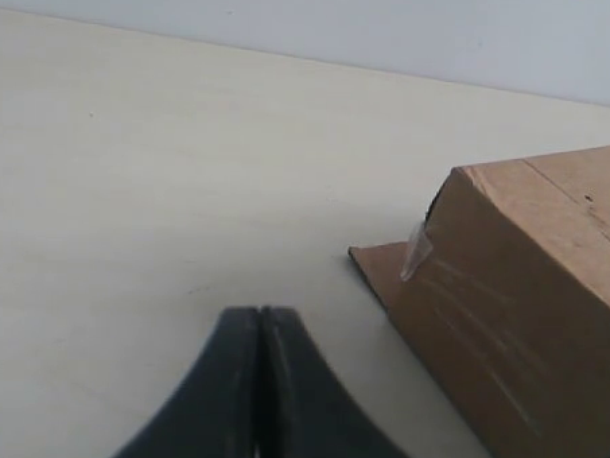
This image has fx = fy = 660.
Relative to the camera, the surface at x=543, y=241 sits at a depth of 12 inches.
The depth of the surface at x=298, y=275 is 16 inches.
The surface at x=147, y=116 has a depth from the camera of 21 inches.
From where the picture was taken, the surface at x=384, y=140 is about 22 inches away.
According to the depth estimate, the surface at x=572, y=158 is 15 inches from the camera.
